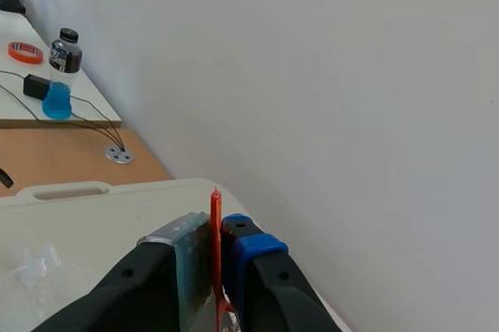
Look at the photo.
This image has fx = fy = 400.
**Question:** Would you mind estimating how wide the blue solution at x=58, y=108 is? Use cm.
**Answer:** roughly 6.3 centimetres

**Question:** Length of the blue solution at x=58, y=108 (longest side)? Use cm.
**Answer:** Around 9.1 centimetres long.

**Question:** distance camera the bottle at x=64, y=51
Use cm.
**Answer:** Its depth is about 91.4 centimetres.

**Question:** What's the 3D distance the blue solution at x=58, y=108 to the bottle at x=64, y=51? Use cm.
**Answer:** Just about 16.1 centimetres.

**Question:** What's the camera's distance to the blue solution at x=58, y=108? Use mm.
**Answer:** I'd estimate 1017 millimetres.

